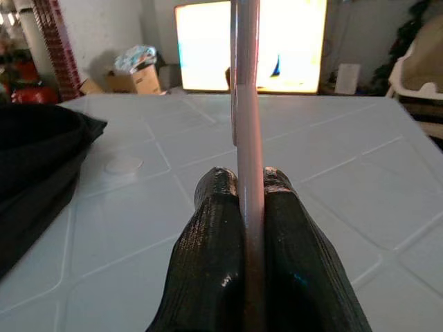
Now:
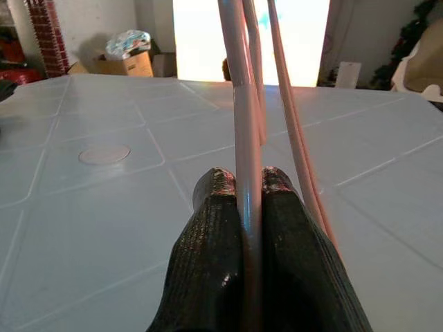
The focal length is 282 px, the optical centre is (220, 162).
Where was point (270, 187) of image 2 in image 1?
on the gripper
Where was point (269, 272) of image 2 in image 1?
on the gripper
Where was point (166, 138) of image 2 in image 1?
[171, 149]
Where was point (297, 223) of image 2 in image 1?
on the gripper
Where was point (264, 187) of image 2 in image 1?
on the gripper
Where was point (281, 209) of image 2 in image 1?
on the gripper
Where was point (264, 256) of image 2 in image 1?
on the gripper
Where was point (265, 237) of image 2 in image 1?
on the gripper
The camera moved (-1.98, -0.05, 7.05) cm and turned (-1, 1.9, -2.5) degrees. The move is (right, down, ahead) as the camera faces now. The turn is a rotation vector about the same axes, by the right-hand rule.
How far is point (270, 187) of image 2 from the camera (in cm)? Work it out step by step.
In image 1: it moves with the camera, so can't triangulate
Estimated depth ≈ 7.6 cm
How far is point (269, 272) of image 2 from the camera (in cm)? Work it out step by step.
In image 1: it moves with the camera, so can't triangulate
Estimated depth ≈ 6.2 cm
